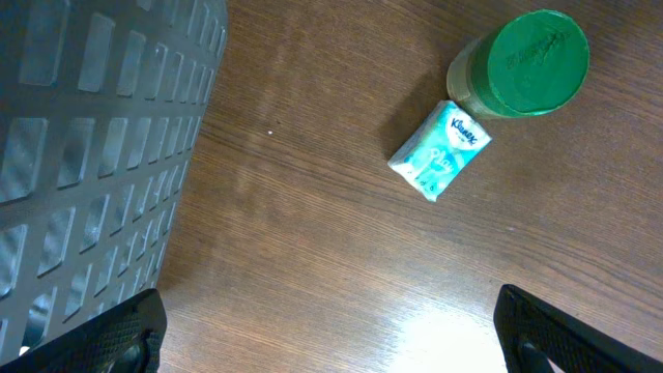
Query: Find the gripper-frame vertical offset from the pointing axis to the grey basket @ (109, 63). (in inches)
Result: up by 2.3 inches
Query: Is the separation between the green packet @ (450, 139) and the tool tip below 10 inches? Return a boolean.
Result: true
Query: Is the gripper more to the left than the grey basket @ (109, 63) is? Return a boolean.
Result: false
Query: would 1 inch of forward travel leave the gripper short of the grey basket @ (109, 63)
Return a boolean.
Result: true
